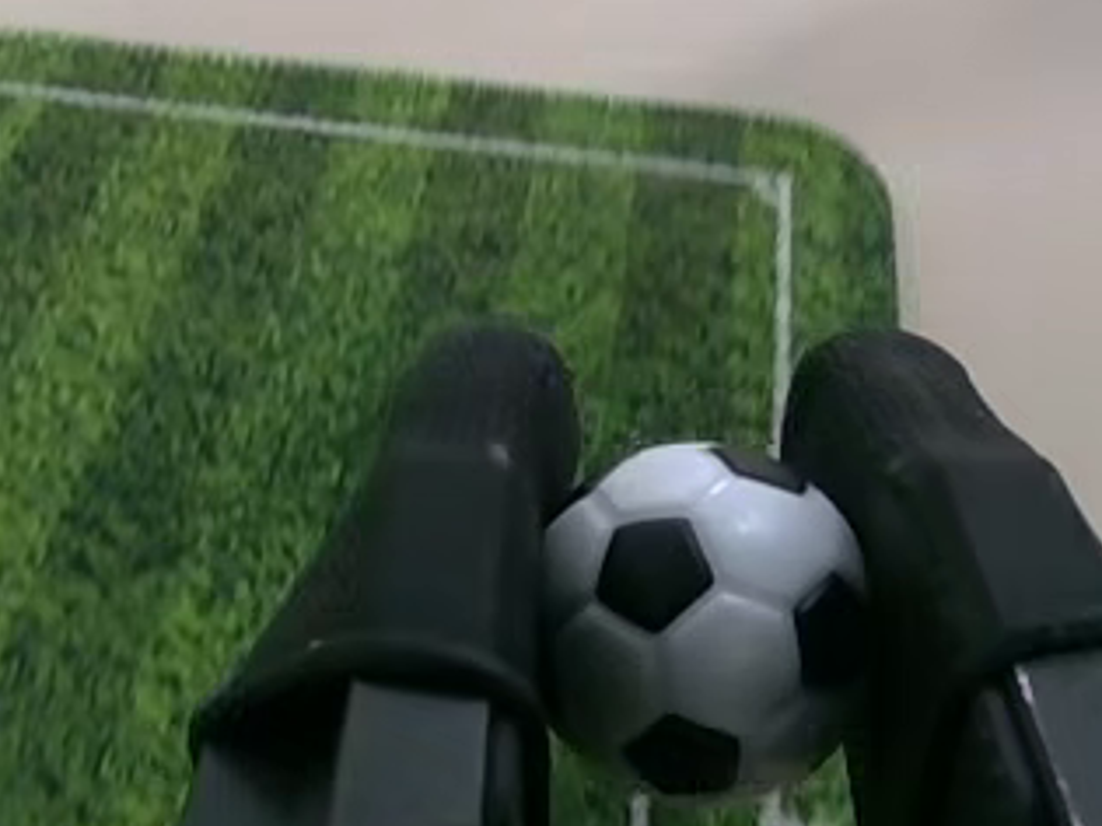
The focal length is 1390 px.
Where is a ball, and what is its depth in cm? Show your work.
Position in the image: (704, 575)
Edge pixels: (706, 446), (706, 799)
Size in pixels = 799 − 446 = 353 px
Actual size ≈ 2.1 cm
Depth = focal length × actual size / size in pixels = 1390 × 2.1 / 353 = 8.3 cm
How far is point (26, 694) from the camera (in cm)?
13.6
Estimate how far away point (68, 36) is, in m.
0.20
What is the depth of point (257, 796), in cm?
6.1
